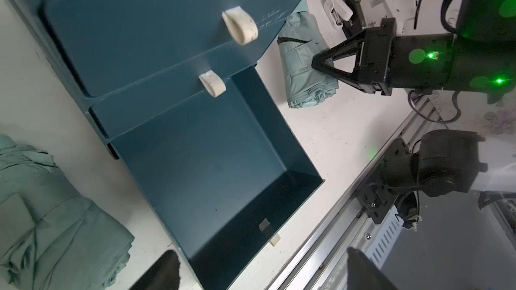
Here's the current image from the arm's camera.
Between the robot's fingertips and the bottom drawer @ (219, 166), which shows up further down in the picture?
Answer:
In the picture, the robot's fingertips appear further down.
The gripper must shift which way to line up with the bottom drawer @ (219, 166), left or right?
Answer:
I'd say left.
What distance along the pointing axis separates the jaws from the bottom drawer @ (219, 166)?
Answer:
193mm.
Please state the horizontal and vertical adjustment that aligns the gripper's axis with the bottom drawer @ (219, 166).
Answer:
It's 65mm to the left and 85mm down.
